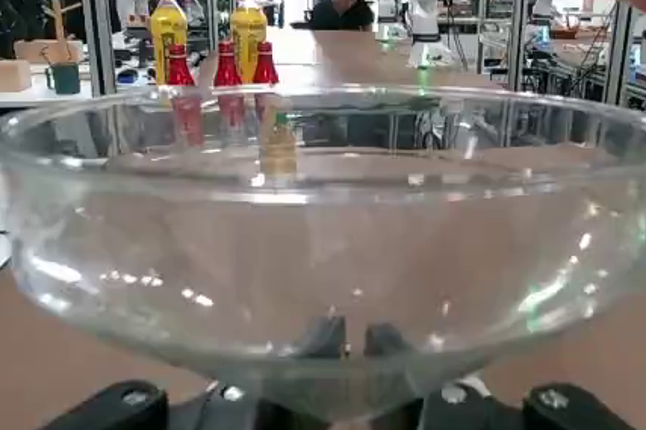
### For alignment with the funnel located at column 200, row 229, would you move the gripper left or right?
Left

### What up/down adjustment of the end effector, in its own frame, centers it on the funnel located at column 200, row 229, in centimetres?
5.0 centimetres up

